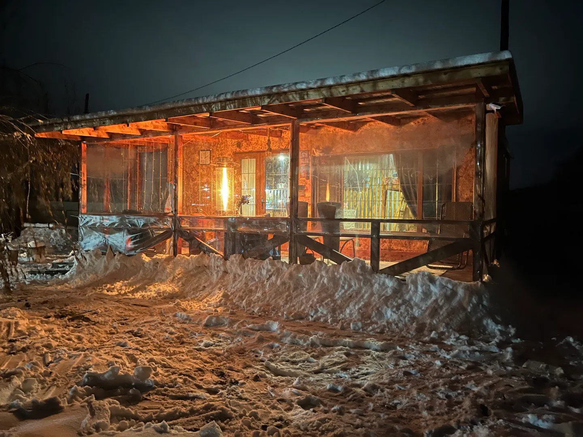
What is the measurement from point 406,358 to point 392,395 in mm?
1168

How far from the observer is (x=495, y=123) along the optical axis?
8.62m

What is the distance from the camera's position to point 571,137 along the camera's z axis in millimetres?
38594

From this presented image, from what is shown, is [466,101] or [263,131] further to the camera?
[263,131]

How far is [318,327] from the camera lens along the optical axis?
646cm

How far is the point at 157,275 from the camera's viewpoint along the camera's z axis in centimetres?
936

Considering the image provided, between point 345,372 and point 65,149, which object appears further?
point 65,149

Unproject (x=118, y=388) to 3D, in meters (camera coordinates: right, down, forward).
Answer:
(-1.63, 1.60, 4.05)

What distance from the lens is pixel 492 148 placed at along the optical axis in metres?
8.56

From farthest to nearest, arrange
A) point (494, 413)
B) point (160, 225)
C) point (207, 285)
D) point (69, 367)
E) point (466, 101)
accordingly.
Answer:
point (160, 225) > point (207, 285) > point (466, 101) > point (69, 367) > point (494, 413)

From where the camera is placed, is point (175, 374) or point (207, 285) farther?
point (207, 285)

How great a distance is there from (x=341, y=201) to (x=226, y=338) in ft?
21.4

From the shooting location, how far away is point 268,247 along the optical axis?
336 inches

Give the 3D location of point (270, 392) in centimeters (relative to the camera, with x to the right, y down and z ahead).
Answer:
(-20, 164, 405)

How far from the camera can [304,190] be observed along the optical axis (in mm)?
12164

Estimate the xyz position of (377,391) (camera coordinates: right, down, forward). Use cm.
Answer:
(82, 166, 412)

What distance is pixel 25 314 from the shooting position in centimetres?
657

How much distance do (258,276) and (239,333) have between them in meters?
2.21

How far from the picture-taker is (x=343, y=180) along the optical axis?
38.0ft

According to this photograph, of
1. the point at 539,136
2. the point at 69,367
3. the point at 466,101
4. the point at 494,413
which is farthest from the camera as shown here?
the point at 539,136

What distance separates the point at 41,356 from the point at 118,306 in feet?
9.28

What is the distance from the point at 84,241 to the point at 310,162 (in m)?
6.35

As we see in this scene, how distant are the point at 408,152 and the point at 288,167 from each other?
337 centimetres
